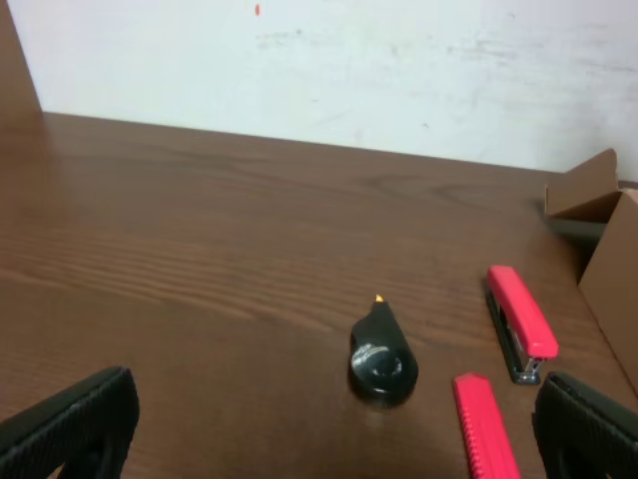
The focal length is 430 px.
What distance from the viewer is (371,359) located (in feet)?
0.911

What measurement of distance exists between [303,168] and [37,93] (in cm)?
44.5

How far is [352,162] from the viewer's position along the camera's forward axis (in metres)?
0.573

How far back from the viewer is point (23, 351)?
0.302 meters

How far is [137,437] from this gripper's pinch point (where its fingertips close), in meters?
0.210

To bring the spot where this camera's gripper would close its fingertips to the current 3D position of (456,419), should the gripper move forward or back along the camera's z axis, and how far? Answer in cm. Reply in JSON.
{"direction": "forward", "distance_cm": 17.5}

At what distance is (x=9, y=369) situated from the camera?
29.1 cm

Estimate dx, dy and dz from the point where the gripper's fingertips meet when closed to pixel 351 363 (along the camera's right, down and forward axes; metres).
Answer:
(0.019, 0.047, 0.185)

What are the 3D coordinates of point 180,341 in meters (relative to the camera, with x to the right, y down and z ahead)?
(-0.100, 0.074, 0.316)

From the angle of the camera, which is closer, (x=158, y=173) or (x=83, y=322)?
(x=83, y=322)

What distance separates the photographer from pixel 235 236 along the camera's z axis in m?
0.426

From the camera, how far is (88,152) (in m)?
0.569

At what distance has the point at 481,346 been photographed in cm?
32.0

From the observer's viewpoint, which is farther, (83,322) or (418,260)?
(418,260)

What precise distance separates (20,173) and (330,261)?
0.390 m

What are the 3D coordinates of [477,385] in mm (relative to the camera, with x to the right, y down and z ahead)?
(103, 95, 276)

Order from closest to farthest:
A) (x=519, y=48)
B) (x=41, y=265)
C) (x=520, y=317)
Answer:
(x=520, y=317) → (x=41, y=265) → (x=519, y=48)

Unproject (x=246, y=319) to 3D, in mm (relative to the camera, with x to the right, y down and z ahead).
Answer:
(-56, 62, 335)

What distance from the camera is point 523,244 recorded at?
17.10 inches

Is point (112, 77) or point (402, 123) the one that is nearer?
point (402, 123)

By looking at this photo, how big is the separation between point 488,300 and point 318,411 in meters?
0.179

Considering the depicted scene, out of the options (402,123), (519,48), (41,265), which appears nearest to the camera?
(41,265)

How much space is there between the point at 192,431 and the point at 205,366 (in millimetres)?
48

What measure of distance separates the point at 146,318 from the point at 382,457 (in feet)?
0.651

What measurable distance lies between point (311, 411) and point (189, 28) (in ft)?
1.685

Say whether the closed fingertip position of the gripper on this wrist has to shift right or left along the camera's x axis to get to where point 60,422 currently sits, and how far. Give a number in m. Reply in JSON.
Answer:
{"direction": "left", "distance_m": 0.046}

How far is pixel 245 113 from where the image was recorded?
0.622 m
